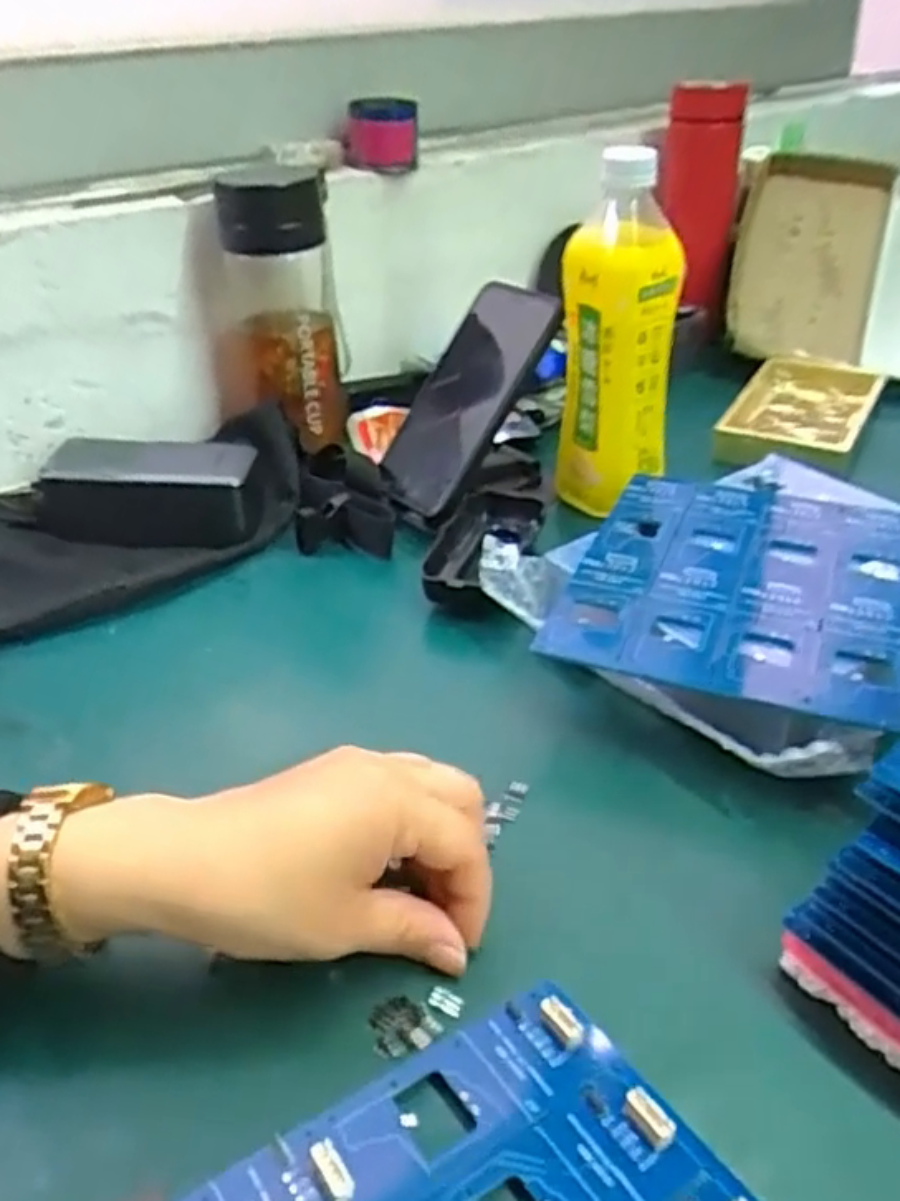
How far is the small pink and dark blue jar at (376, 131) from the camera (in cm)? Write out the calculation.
Edges: (380, 97), (381, 174)
Real size ≈ 5.7 cm
Size in the image = sqrt((381 - 380)^2 + (174 - 97)^2) = 77 px
Focal length ≈ 960 px
Distance from the camera = focal length * real size / size in the image = 960 * 5.7 / 77 = 71.1 cm
